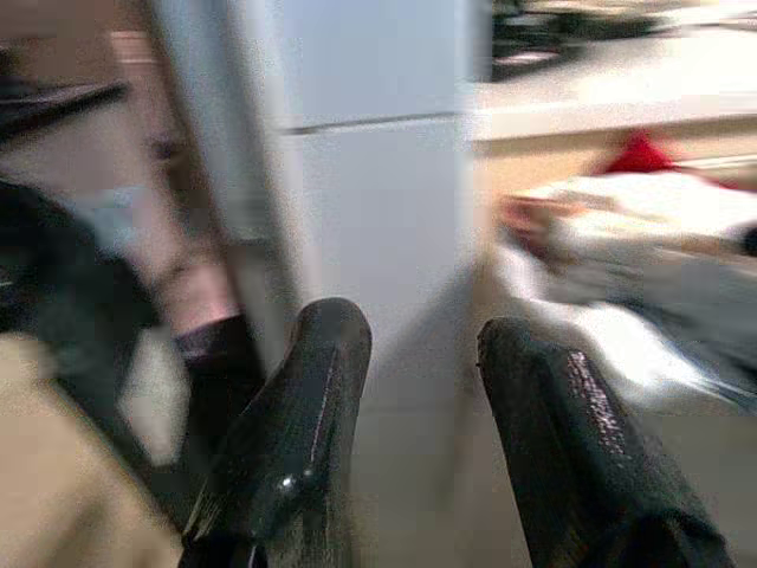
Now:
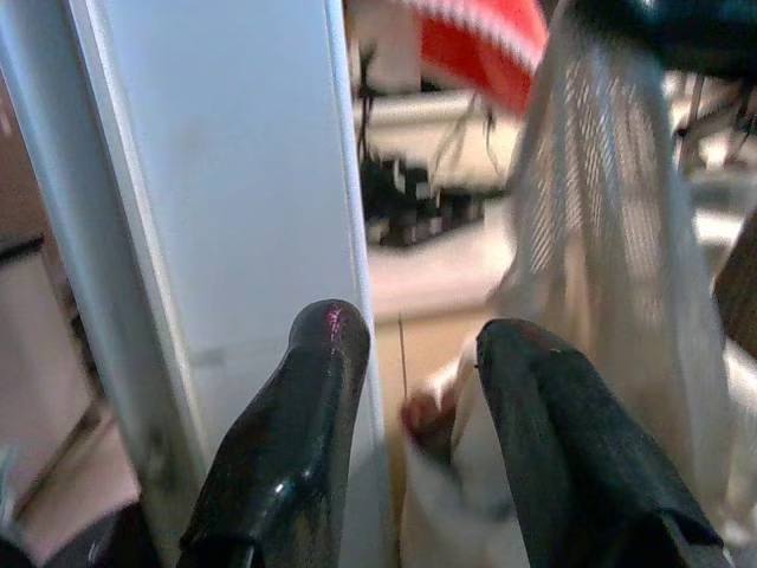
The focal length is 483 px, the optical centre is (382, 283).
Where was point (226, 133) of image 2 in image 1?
out of view
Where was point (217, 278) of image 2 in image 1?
[316, 30]
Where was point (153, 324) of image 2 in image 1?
[251, 80]
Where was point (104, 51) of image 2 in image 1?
out of view
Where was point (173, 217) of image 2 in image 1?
out of view
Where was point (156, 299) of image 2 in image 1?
[254, 49]
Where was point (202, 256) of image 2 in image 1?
[301, 0]
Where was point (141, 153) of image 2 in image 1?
out of view
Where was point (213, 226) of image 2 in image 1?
out of view
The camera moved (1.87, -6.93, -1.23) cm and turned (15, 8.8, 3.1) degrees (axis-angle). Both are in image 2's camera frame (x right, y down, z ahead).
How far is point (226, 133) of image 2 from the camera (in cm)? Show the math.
In image 1: out of view, so can't triangulate
Depth by eye ≈ 30.2 cm
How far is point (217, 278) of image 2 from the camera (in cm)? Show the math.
In image 1: (316, 30)
Lens distortion: small
Without the rotation = (316, 30) rotated by (-15, -8.8, -3.1) degrees = (238, 175)
Shift in y = 175 - 278 = -103 px
Pixels from centre = 175 - 283 = -108 px
Depth = (focal length · move down - pixels from centre · move ahead) / shift = (483 · (-6.93) - (-108) · (-1.23)) / (-103) = (-3347.19 - 132.84) / (-103) = -3480.03 / (-103) = 33.8 cm
